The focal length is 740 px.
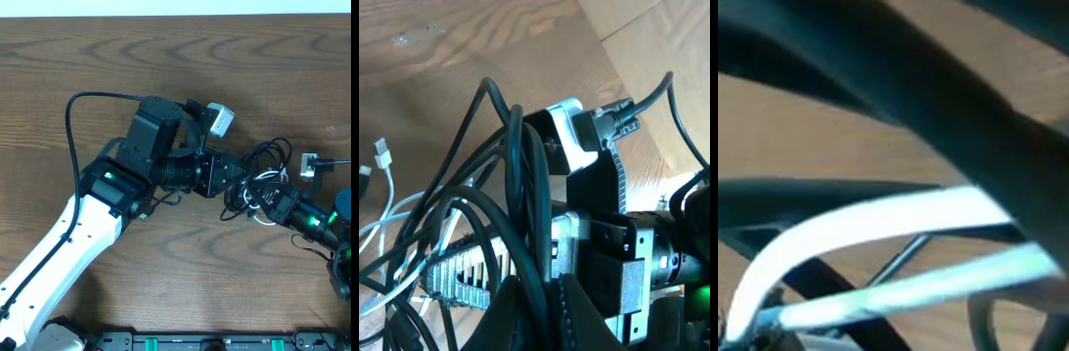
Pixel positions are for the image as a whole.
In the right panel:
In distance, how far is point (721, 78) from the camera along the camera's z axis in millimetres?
492

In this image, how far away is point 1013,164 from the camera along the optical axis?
0.061 m

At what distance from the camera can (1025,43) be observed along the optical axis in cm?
27.2

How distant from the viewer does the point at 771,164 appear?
0.417 m
